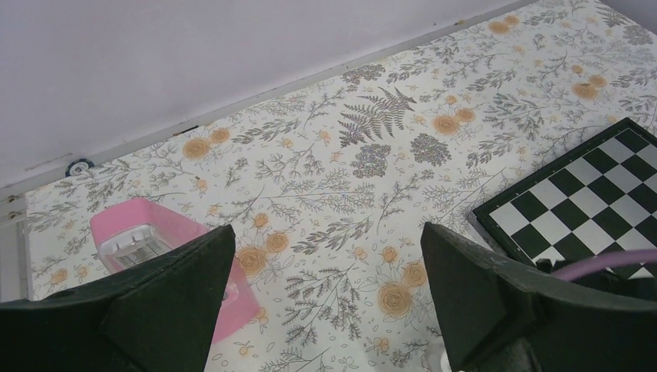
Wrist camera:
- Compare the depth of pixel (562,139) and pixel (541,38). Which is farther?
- Pixel (541,38)
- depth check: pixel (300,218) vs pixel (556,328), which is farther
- Pixel (300,218)
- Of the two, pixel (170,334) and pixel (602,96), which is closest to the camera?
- Pixel (170,334)
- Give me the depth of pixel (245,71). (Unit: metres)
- 0.540 metres
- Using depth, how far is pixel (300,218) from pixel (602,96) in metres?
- 0.547 metres
